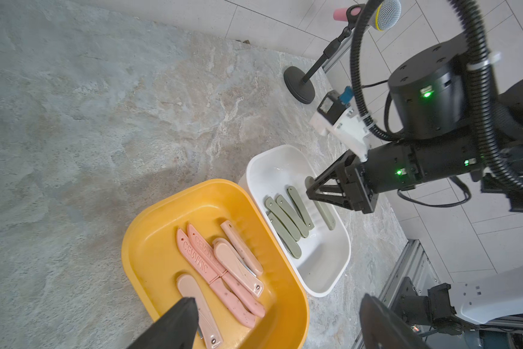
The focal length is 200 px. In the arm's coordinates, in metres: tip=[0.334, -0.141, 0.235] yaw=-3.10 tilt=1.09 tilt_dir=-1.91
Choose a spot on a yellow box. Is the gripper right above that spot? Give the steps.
Yellow box: pixel (215, 200)
Going straight down, the gripper lands at: (180, 303)
Offset right in the image ≈ 0.017 m
Offset up in the image ≈ 0.129 m
Image right, in the arm's axes = (cos(yaw), sin(yaw)) = (cos(-3.10), sin(-3.10)) = (-0.999, -0.042)
Image up, in the arm's axes = (-sin(yaw), cos(yaw)) = (0.042, -0.999)
Move = offset right · image right + offset up · image up = 0.017 · (-0.999, -0.042) + 0.129 · (0.042, -0.999) = (-0.012, -0.130) m
Target = tip + move = (0.334, -0.141) + (-0.012, -0.130) = (0.322, -0.271) m
Length of the move = √((-0.012)² + (-0.130)²) = 0.131 m
Lined up (within 0.02 m)? 0.131 ≥ 0.02, so no
